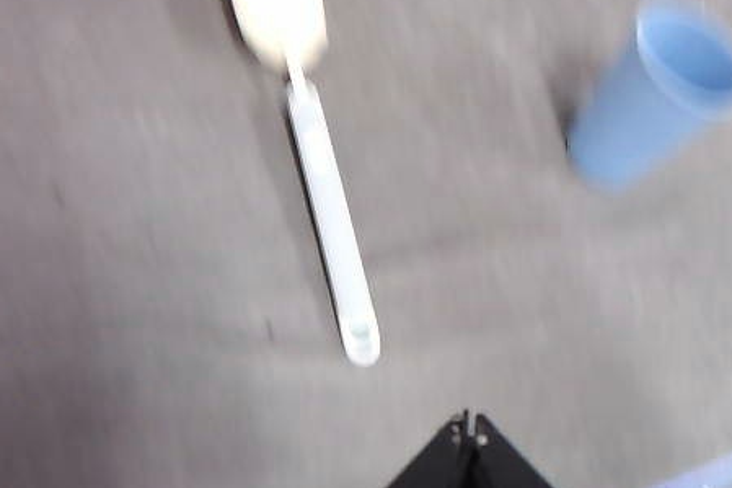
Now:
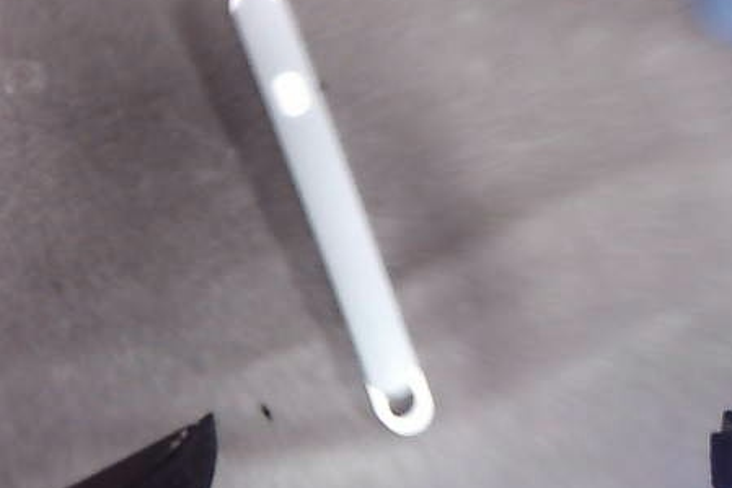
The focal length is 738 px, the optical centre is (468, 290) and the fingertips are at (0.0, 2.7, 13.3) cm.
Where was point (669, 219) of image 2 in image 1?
[545, 271]
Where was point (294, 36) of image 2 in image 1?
[326, 129]
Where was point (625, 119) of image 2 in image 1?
[522, 212]
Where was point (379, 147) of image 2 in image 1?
[366, 199]
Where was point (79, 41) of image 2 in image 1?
[189, 113]
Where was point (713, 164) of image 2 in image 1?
[575, 245]
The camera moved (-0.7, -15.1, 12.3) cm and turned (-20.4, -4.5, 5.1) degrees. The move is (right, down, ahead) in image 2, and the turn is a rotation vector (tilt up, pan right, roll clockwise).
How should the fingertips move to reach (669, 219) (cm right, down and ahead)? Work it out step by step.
Match in image 1: (545, 271)
Lens distortion: small
Without the rotation = (545, 271) rotated by (20.4, 4.5, -5.1) degrees = (599, -19)
Parallax in y = -19 - 219 = -238 px
Pixels from centre = -19 - 290 = -309 px
Depth = (focal length × move down - pixels from centre × move ahead) / parallax = (738 × (-15.1) - (-309) × 12.3) / (-238) = (-11143.8 - (-3800.7)) / (-238) = -7343.1 / (-238) = 30.9 cm
Right of the camera = (x - centre x) × depth / focal length = (669 - 468) × 30.9 / 738 = 8.4 cm
Down from the camera = (y - centre y) × depth / focal length = (219 - 290) × 30.9 / 738 = -3.0 cm
Offset = (right, down, depth) - fingertips = (8.4, -3.0, 30.9) - (0.0, 2.7, 13.3) = (8.4, -5.7, 17.6) cm
Between the fingers? no
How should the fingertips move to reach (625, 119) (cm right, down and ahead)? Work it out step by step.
Match in image 1: (522, 212)
Lens distortion: small
Without the rotation = (522, 212) rotated by (20.4, 4.5, -5.1) degrees = (570, -87)
Parallax in y = -87 - 119 = -206 px
Pixels from centre = -87 - 290 = -377 px
Depth = (focal length × move down - pixels from centre × move ahead) / parallax = (738 × (-15.1) - (-377) × 12.3) / (-206) = (-11143.8 - (-4637.1)) / (-206) = -6506.7 / (-206) = 31.6 cm
Right of the camera = (x - centre x) × depth / focal length = (625 - 468) × 31.6 / 738 = 6.7 cm
Down from the camera = (y - centre y) × depth / focal length = (119 - 290) × 31.6 / 738 = -7.3 cm
Offset = (right, down, depth) - fingertips = (6.7, -7.3, 31.6) - (0.0, 2.7, 13.3) = (6.7, -10.0, 18.3) cm
Between the fingers? no
